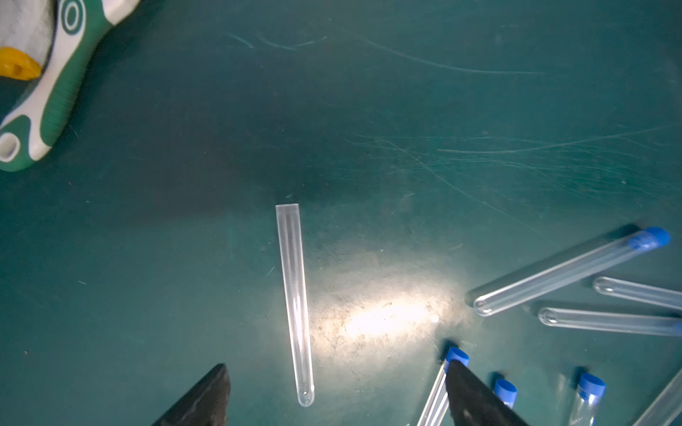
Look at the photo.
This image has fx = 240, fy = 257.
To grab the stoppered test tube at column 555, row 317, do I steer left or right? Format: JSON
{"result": "right"}
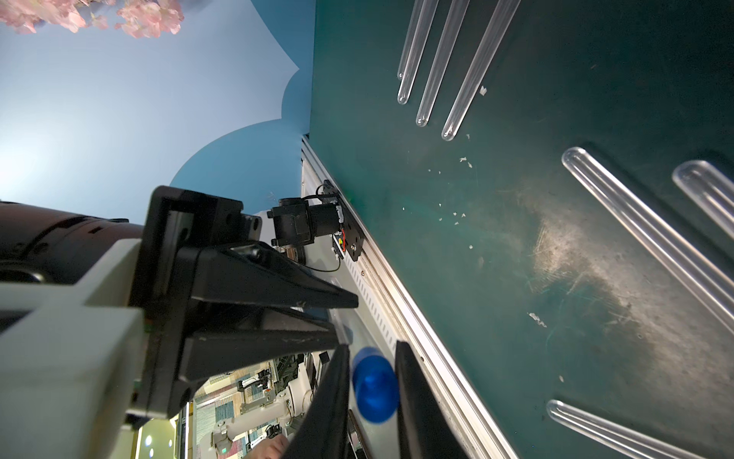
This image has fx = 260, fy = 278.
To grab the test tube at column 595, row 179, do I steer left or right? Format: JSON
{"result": "right"}
